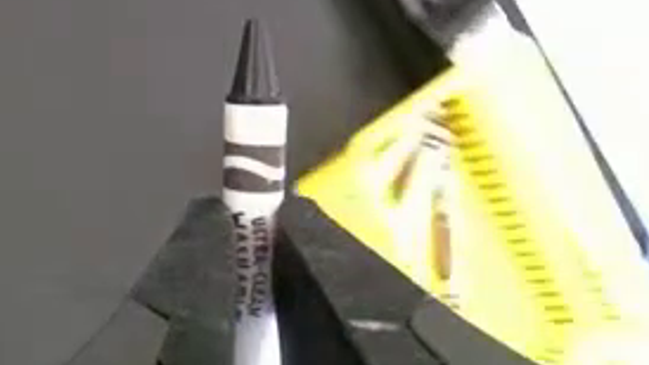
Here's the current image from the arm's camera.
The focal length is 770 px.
the spot at x=534, y=169 camera distance: 13.8 in.
the spot at x=50, y=145 camera distance: 10.0 in.
the spot at x=342, y=5 camera distance: 13.7 in.
the spot at x=103, y=259 camera distance: 10.3 in.
the spot at x=479, y=271 camera distance: 13.8 in.
the spot at x=202, y=74 camera distance: 11.7 in.
the spot at x=474, y=60 range from camera: 14.0 in.
